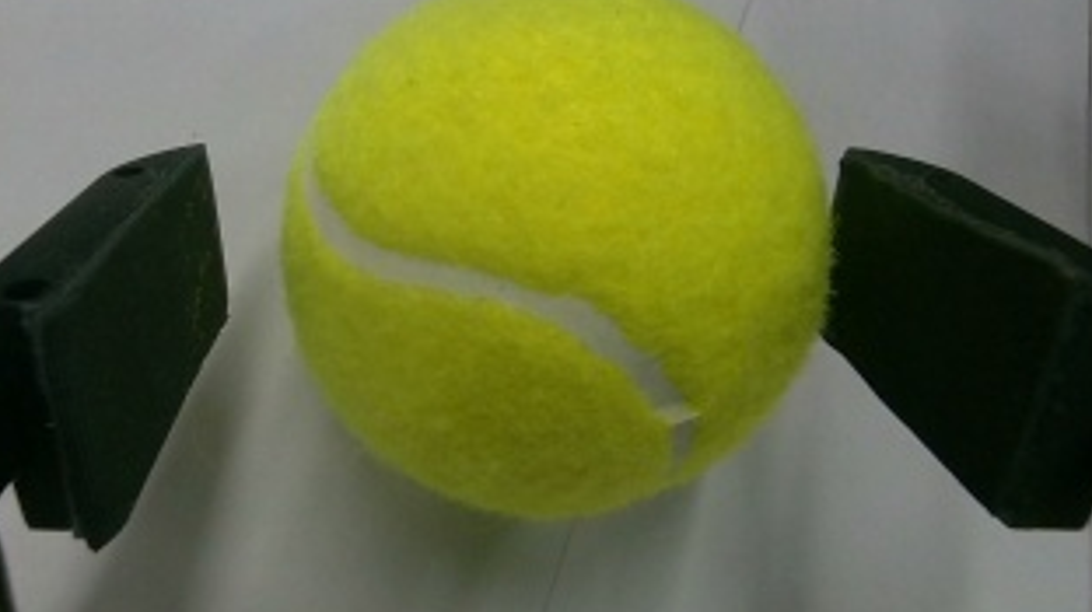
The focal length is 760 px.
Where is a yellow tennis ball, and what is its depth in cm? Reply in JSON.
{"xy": [554, 239], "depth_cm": 6.7}
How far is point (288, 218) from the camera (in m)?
0.084
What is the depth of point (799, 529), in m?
0.127
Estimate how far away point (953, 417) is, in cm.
6.9
